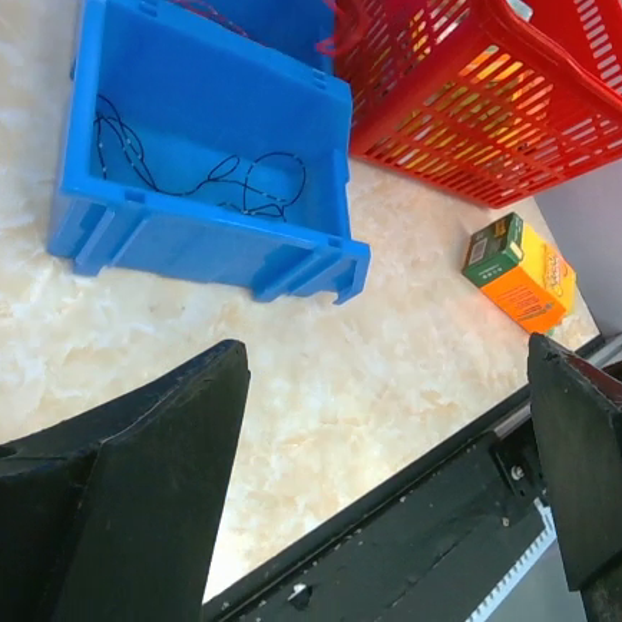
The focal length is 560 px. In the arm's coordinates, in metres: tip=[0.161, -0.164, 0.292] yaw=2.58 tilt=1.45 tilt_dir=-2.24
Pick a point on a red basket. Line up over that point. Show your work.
Red basket: at (486, 105)
Where the gripper would land: (100, 495)
Gap right in the image ≈ 0.218 m
Gap up in the image ≈ 0.351 m
Image right, in the arm's axes = (cos(yaw), sin(yaw)) = (cos(2.58), sin(2.58)) = (-0.846, 0.533)
Image up, in the arm's axes = (-sin(yaw), cos(yaw)) = (-0.533, -0.846)
Move = gap right · image right + gap up · image up = 0.218 · (-0.846, 0.533) + 0.351 · (-0.533, -0.846) = (-0.372, -0.181) m
Goal = tip + move = (0.161, -0.164) + (-0.372, -0.181) = (-0.211, -0.345) m
Distance to move = √((-0.372)² + (-0.181)²) = 0.414 m
Lined up before moving (within 0.02 m)? 0.414 ≥ 0.02, so no
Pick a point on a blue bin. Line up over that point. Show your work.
Blue bin: at (207, 98)
Where the gripper would land: (100, 495)
Gap right in the image ≈ -0.008 m, after correcting for the viewing angle (in raw pixels, the point is right of the landing spot)
Gap up in the image ≈ 0.285 m
Image right, in the arm's axes = (cos(yaw), sin(yaw)) = (cos(2.58), sin(2.58)) = (-0.846, 0.533)
Image up, in the arm's axes = (-sin(yaw), cos(yaw)) = (-0.533, -0.846)
Move = gap right · image right + gap up · image up = -0.008 · (-0.846, 0.533) + 0.285 · (-0.533, -0.846) = (-0.145, -0.245) m
Goal = tip + move = (0.161, -0.164) + (-0.145, -0.245) = (0.016, -0.409) m
Distance to move = √((-0.145)² + (-0.245)²) = 0.285 m
Lined up before moving (within 0.02 m)? 0.285 ≥ 0.02, so no
